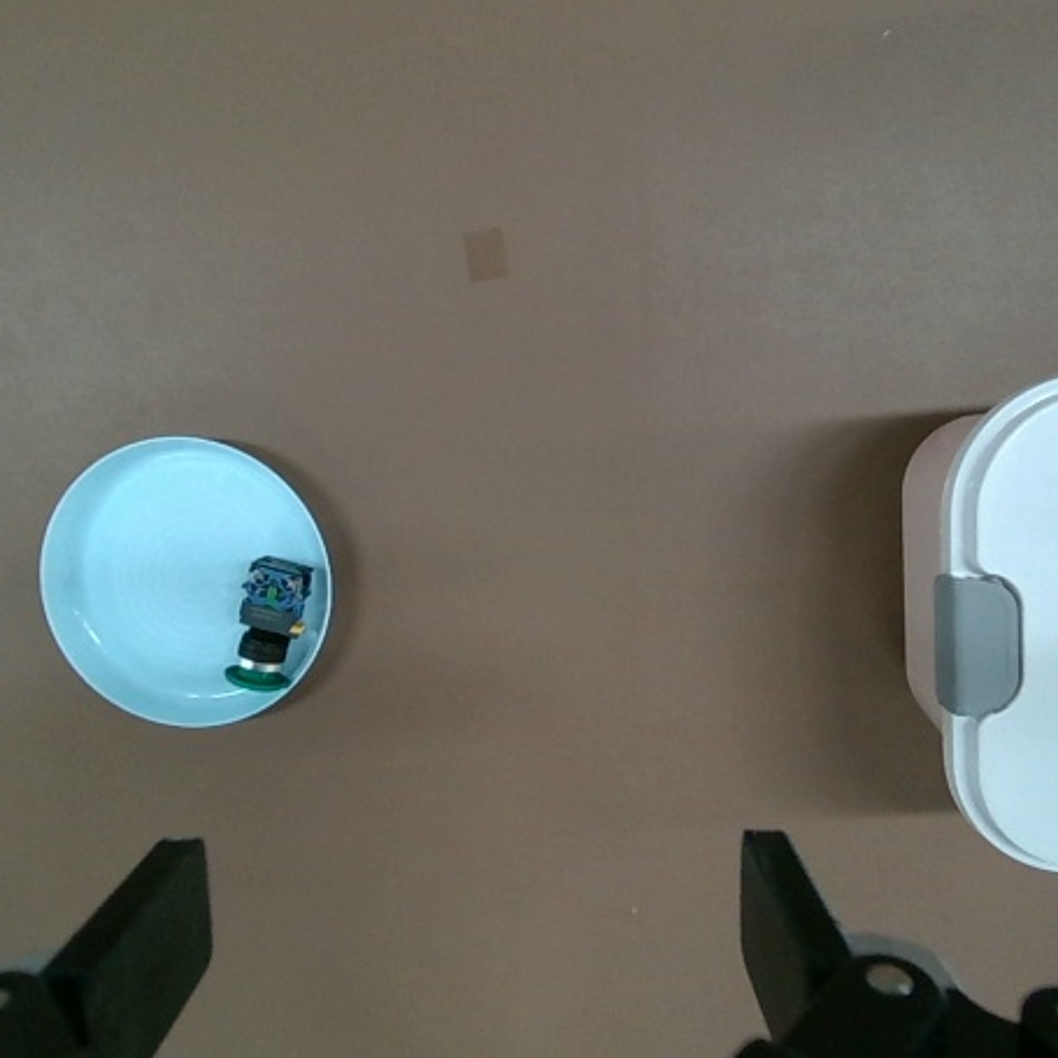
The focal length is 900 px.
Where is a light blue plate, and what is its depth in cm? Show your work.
Location: (138, 582)
Opposite edges: (40, 582), (333, 582)
Apparent size = 333 - 40 = 293 px
True size ≈ 18.8 cm
Distance from the camera = focal length * true size / apparent size = 900 * 18.8 / 293 = 57.7 cm
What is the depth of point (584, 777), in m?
0.584
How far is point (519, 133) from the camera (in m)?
0.532
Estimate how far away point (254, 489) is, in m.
0.564
